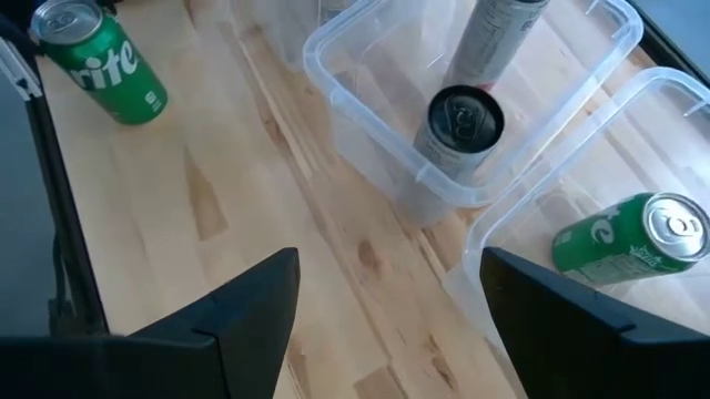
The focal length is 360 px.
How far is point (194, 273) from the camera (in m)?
0.36
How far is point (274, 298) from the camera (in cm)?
8.1
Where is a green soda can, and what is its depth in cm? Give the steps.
Position in the image: (84, 42)
Opposite edges: (76, 83), (124, 34)
Size in pixels = √((124 - 76)² + (83 - 34)²) = 69 px
Actual size ≈ 6.3 cm
Depth = focal length × actual size / size in pixels = 360 × 6.3 / 69 = 32.9 cm
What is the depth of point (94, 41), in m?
0.30
